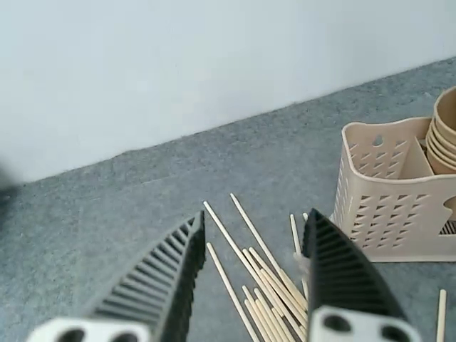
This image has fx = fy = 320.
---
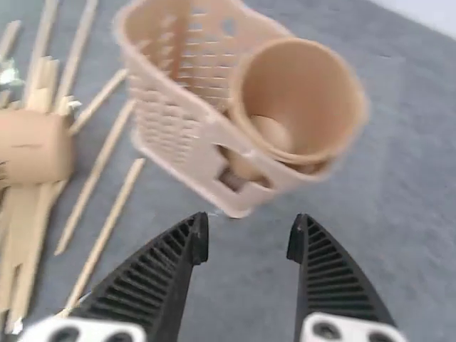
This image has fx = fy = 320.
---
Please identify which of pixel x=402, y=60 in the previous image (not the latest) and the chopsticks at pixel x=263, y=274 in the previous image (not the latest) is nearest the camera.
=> The chopsticks at pixel x=263, y=274 in the previous image (not the latest).
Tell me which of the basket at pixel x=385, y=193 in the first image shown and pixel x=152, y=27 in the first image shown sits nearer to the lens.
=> The basket at pixel x=385, y=193 in the first image shown.
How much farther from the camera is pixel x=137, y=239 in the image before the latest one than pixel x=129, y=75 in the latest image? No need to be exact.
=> 255 mm.
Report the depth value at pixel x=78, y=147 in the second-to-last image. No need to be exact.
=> Roughly 569 mm.
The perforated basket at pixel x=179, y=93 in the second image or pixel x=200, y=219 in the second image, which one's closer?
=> Pixel x=200, y=219 in the second image.
